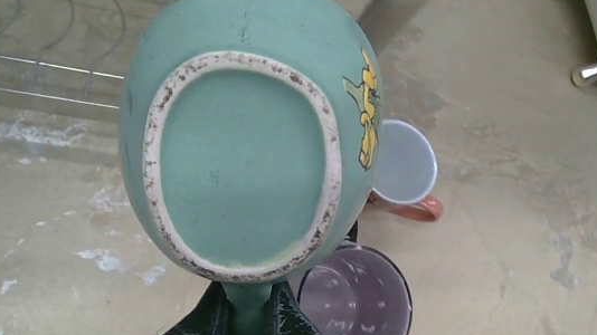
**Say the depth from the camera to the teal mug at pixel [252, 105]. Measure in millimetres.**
89 millimetres

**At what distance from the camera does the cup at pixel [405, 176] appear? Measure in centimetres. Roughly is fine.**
35 centimetres

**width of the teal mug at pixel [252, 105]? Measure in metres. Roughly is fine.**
0.06 metres

